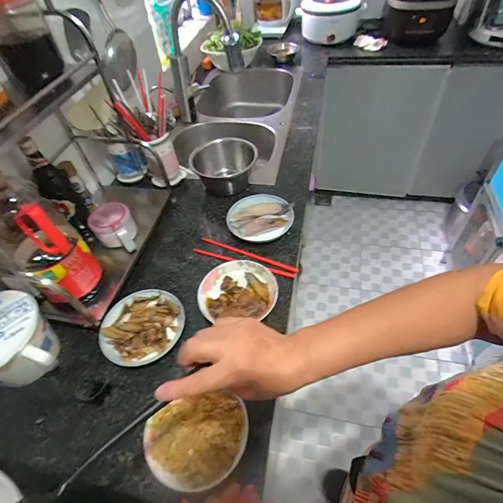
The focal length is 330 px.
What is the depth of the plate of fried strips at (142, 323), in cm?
62.4
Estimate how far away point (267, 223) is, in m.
0.77
